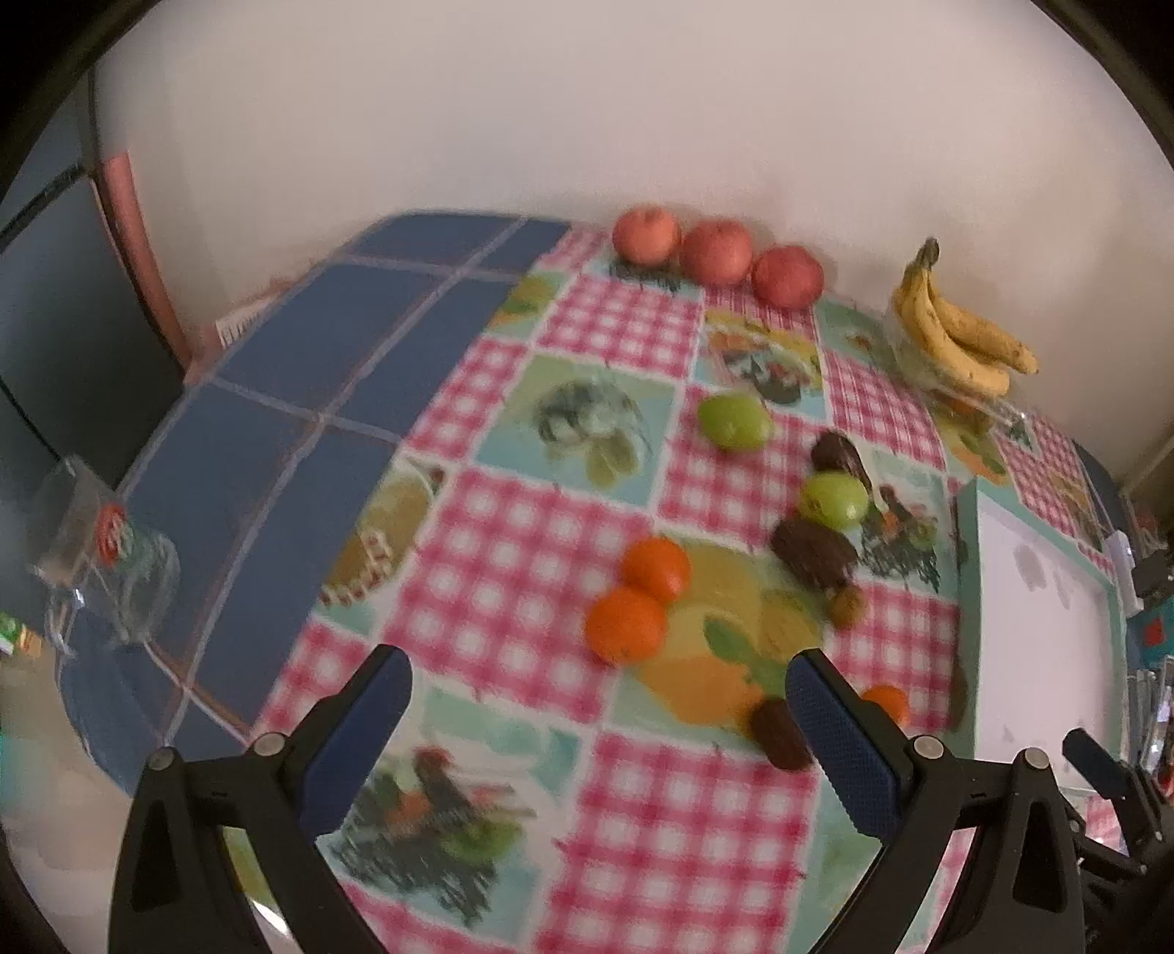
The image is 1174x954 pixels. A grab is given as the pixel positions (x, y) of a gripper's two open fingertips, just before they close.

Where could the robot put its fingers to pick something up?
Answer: [[682, 410], [773, 457]]

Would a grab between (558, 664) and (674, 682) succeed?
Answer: No

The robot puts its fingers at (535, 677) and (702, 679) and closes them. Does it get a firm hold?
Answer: No

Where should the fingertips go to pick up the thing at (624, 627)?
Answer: [[568, 608], [676, 660]]

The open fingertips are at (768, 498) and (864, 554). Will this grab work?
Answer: Yes

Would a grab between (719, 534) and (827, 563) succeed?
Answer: No

